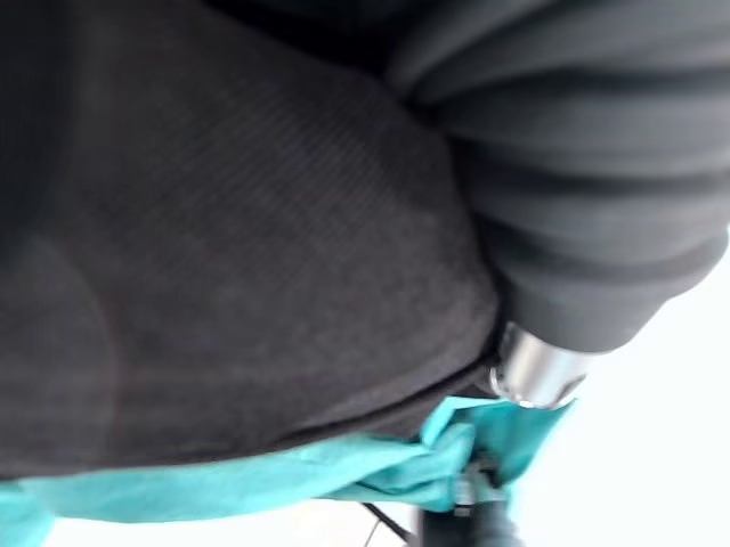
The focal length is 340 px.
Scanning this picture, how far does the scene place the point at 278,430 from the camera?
75mm

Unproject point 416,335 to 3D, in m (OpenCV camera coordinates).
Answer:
(0.010, 0.012, 0.082)

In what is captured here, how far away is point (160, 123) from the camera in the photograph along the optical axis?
0.172ft

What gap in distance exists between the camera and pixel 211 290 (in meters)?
0.059

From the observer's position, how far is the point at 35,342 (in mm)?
50

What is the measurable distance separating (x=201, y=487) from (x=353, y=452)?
0.050m

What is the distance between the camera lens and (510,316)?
0.298ft

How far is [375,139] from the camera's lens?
6.5 cm

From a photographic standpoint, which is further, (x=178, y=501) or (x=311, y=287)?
(x=178, y=501)

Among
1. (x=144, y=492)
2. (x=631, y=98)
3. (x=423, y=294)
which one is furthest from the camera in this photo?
(x=144, y=492)

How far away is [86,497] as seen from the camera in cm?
10.2

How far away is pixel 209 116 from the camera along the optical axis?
54mm

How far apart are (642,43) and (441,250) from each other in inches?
1.81

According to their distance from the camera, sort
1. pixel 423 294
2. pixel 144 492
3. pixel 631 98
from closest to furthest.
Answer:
pixel 631 98 → pixel 423 294 → pixel 144 492

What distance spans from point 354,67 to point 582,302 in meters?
0.068

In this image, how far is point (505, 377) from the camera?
0.335ft

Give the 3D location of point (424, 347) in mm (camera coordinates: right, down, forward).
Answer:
(12, 15, 84)

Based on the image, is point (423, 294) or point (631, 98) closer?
point (631, 98)

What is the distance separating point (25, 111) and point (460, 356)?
0.094 m

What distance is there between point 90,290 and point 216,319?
0.060 feet

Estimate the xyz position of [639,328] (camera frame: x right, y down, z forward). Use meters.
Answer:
(0.064, 0.011, 0.084)

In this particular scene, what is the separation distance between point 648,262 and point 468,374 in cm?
4.9
